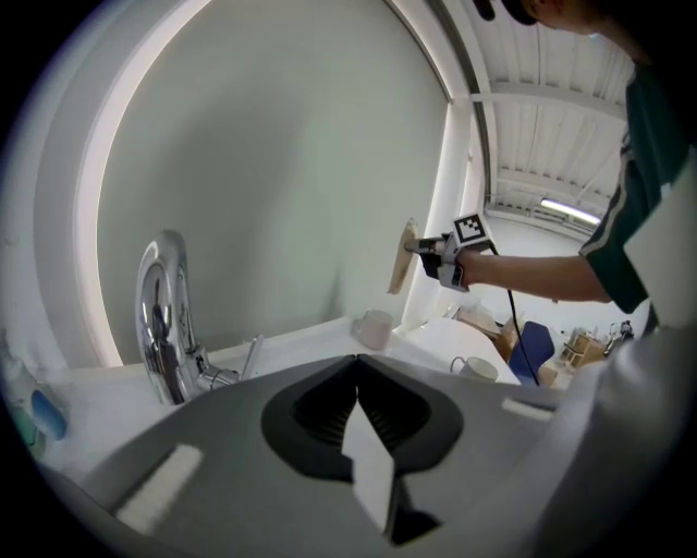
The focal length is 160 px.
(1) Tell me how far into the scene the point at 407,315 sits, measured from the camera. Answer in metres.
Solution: 1.318
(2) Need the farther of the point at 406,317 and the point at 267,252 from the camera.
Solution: point at 406,317
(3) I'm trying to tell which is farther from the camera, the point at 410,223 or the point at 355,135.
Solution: point at 355,135
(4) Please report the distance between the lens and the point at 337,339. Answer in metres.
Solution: 0.435
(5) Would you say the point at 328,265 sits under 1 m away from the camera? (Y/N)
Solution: Y
